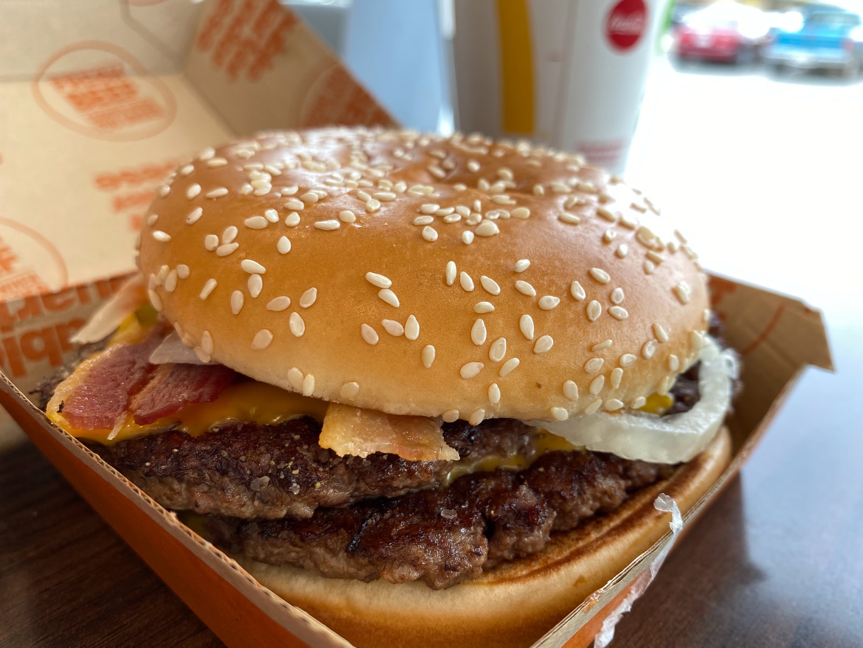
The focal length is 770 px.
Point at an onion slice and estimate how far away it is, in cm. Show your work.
Pixel: (655, 427)
Opposite edges: (531, 424), (733, 388)
Span in pixels = √((733 − 531)² + (424 − 388)²) = 205 px
Actual span ≈ 4.1 cm
Distance from the camera = focal length × actual span ÷ span in pixels = 770 × 4.1 ÷ 205 = 15.4 cm
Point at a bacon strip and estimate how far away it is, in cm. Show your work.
Pixel: (179, 389)
Opposite edges: (64, 411), (233, 370)
Span in pixels = √((233 − 64)² + (411 − 370)²) = 174 px
Actual span ≈ 3.1 cm
Distance from the camera = focal length × actual span ÷ span in pixels = 770 × 3.1 ÷ 174 = 13.7 cm
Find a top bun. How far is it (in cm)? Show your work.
Pixel: (425, 275)
Opposite edges: (144, 236), (705, 314)
Span in pixels = √((705 − 144)² + (314 − 236)²) = 566 px
Actual span ≈ 9.9 cm
Distance from the camera = focal length × actual span ÷ span in pixels = 770 × 9.9 ÷ 566 = 13.5 cm
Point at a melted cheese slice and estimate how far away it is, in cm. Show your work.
Pixel: (213, 414)
Opposite edges: (60, 427), (327, 404)
Span in pixels = √((327 − 60)² + (427 − 404)²) = 268 px
Actual span ≈ 4.8 cm
Distance from the camera = focal length × actual span ÷ span in pixels = 770 × 4.8 ÷ 268 = 13.8 cm
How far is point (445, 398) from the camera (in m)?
0.125
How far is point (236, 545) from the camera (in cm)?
13.7
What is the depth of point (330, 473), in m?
0.132
